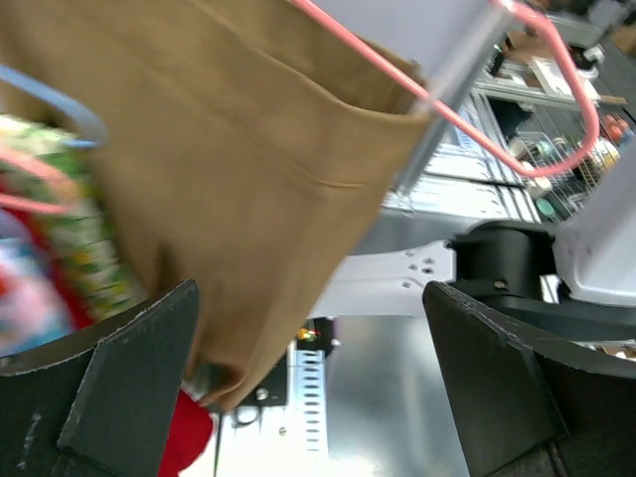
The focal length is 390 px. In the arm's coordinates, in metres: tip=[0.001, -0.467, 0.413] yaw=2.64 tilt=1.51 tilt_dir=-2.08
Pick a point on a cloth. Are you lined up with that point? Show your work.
Cloth: at (261, 143)
Where the gripper would land, going straight down: (252, 452)
Offset right in the picture ≈ -0.029 m, after correcting for the viewing angle (in raw pixels, the point is right of the landing spot)
Offset up in the picture ≈ 0.088 m
Picture right, in the arm's axes = (cos(yaw), sin(yaw)) = (cos(2.64), sin(2.64)) = (-0.877, 0.481)
Picture up, in the arm's axes = (-sin(yaw), cos(yaw)) = (-0.481, -0.877)
Move = offset right × picture right + offset up × picture up = -0.029 × (-0.877, 0.481) + 0.088 × (-0.481, -0.877) = (-0.017, -0.091) m
Target = tip + move = (0.001, -0.467) + (-0.017, -0.091) = (-0.016, -0.558) m
Length of the move = √((-0.017)² + (-0.091)²) = 0.093 m
Lined up (within 0.02 m)? 0.093 ≥ 0.02, so no
